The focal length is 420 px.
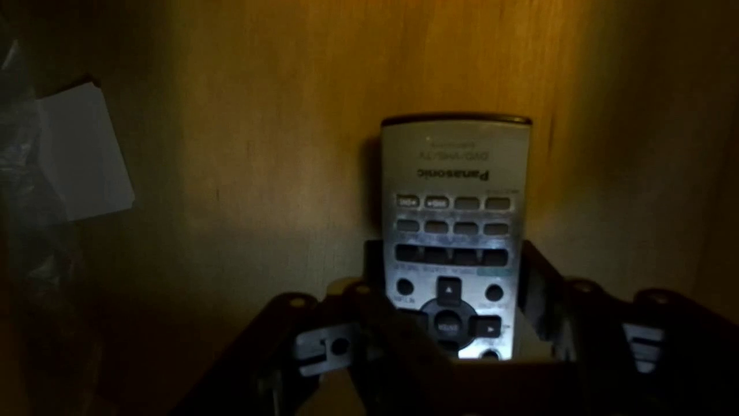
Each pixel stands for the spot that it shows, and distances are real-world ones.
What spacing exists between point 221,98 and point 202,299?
0.321ft

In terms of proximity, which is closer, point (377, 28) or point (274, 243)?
point (377, 28)

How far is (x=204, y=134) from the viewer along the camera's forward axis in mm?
190

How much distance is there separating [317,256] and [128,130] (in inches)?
4.17

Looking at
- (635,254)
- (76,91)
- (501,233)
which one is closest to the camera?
(501,233)

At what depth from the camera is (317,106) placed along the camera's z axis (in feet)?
0.582

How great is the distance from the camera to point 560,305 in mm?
125

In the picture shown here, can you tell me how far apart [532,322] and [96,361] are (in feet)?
0.745

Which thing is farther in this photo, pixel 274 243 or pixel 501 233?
pixel 274 243

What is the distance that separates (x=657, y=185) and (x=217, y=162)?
0.181 metres

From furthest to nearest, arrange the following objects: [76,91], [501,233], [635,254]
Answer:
[76,91] > [635,254] > [501,233]

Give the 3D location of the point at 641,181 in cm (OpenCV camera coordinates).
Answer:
(10.4, -1.1, 16.3)

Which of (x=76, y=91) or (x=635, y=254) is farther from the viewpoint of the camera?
(x=76, y=91)

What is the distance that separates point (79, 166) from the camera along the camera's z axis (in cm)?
20.5

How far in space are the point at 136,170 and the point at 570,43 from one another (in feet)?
0.640

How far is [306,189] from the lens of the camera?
7.31 inches

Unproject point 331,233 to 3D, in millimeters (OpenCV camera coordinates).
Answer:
(-18, 10, 188)

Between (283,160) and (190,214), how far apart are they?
5.5 centimetres

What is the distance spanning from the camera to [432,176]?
14.7cm

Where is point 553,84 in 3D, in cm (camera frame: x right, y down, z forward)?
(6.9, -4.9, 16.2)

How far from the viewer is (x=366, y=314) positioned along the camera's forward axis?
0.110 m

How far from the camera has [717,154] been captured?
6.13 inches

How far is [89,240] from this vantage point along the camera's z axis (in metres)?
0.214
